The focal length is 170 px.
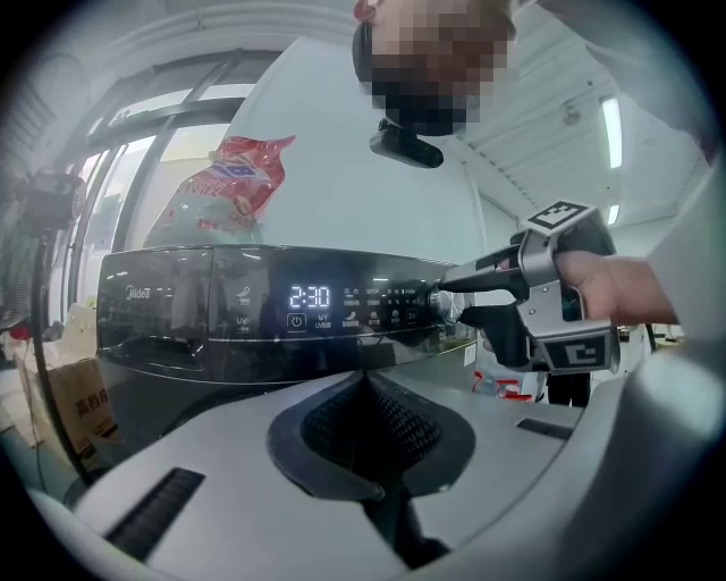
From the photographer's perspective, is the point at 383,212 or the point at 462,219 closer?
the point at 383,212

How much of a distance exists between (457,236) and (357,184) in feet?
3.29

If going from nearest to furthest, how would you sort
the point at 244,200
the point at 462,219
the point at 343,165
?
1. the point at 244,200
2. the point at 343,165
3. the point at 462,219

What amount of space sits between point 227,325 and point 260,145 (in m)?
0.34

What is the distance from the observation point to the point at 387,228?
114.1cm

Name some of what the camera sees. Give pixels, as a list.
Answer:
- washing machine (203,342)

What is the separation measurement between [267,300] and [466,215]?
6.355 feet

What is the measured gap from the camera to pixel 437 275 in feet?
0.80

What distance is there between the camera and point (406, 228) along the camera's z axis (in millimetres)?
1202

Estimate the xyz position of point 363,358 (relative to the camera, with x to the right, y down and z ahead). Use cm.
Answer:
(0.2, 7.5, 18.0)

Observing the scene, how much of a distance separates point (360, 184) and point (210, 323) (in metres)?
1.22

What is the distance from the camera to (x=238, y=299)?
138 millimetres

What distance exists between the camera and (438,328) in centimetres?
23.1

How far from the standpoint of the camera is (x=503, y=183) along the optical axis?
1843 mm

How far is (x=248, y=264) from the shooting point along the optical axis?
0.15m

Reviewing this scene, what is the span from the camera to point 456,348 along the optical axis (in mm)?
244

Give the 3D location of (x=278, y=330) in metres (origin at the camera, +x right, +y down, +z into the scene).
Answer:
(-0.078, 0.039, 0.149)

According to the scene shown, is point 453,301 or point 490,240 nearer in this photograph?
point 453,301
